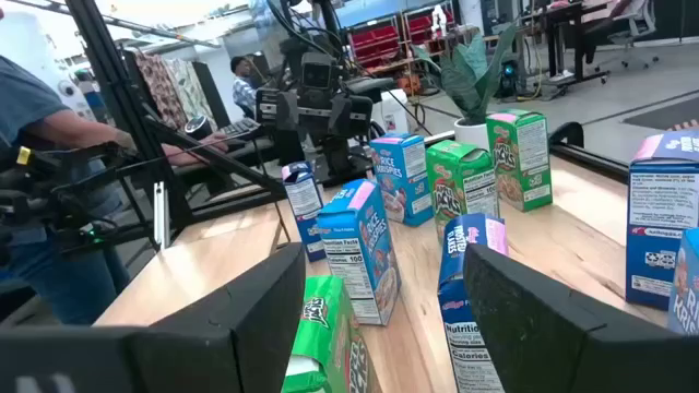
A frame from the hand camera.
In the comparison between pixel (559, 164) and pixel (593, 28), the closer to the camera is pixel (559, 164).
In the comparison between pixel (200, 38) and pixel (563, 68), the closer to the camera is pixel (200, 38).
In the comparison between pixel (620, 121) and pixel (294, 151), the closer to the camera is pixel (294, 151).
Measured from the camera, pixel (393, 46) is 516 cm away.
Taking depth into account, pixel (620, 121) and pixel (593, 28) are 179 cm apart.
